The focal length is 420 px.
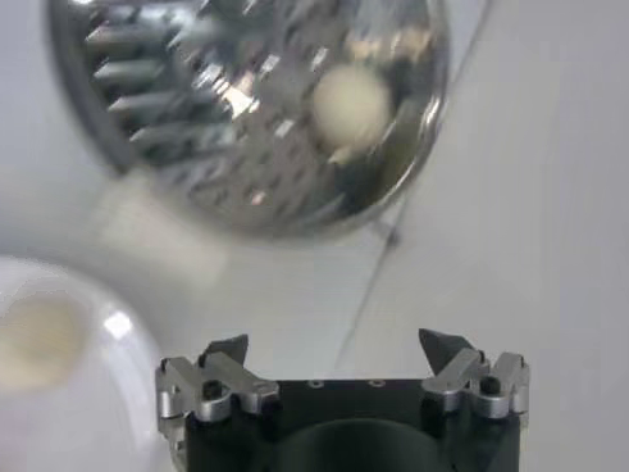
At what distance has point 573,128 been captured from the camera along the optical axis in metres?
0.50

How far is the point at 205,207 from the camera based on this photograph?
279 mm

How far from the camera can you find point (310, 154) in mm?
380

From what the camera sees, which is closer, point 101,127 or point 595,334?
point 101,127

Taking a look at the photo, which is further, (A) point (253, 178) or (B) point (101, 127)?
(A) point (253, 178)

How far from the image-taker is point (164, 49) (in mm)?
310

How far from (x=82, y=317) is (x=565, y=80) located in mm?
626

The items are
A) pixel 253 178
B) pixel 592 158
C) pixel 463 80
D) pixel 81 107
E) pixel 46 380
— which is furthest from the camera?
pixel 463 80

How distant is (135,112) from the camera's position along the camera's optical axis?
11.87 inches

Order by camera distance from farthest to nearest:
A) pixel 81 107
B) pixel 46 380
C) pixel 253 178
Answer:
pixel 46 380
pixel 253 178
pixel 81 107

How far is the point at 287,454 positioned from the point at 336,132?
0.978ft

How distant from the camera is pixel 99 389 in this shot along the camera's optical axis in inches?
16.66

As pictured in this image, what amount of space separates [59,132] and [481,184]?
0.49 meters

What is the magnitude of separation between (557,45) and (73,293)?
0.66 metres

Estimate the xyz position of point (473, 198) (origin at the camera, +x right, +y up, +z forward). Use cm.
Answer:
(21.1, 5.0, 55.9)

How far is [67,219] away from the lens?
0.41 metres

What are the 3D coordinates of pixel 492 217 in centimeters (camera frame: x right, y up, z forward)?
(22.1, 2.3, 52.2)

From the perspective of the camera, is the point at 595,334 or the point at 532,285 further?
the point at 532,285

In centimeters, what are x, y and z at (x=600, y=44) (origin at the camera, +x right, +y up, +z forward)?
(35.5, 23.7, 52.0)

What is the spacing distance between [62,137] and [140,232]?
219mm

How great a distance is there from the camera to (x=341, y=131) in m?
0.38

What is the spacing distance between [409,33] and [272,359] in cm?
39.3

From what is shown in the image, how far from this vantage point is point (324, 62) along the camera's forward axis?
0.37 m
